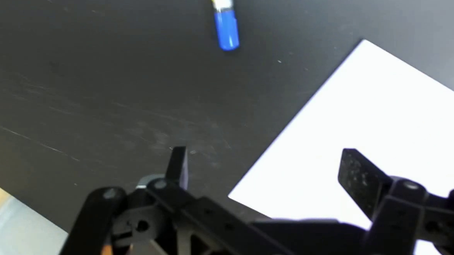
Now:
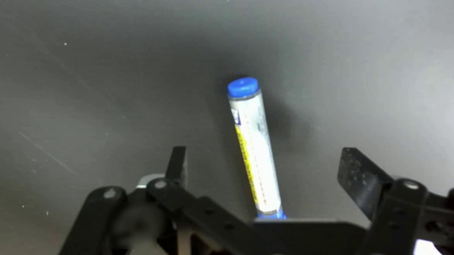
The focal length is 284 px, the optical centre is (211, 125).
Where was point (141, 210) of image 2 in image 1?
on the gripper
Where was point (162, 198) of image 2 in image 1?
on the gripper
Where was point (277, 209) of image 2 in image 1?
[227, 5]
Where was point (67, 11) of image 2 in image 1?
out of view
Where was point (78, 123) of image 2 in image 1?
out of view
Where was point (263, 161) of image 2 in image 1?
out of view
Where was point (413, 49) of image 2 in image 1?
out of view
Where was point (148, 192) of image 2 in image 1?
on the gripper
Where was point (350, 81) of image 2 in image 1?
out of view
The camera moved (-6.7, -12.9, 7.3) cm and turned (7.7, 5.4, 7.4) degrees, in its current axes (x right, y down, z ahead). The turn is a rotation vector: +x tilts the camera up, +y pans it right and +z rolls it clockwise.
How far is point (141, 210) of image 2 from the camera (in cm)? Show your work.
Match in image 1: it moves with the camera, so can't triangulate
Depth ≈ 11.1 cm
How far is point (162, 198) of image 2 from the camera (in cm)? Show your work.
Match in image 1: it moves with the camera, so can't triangulate
Depth ≈ 10.7 cm
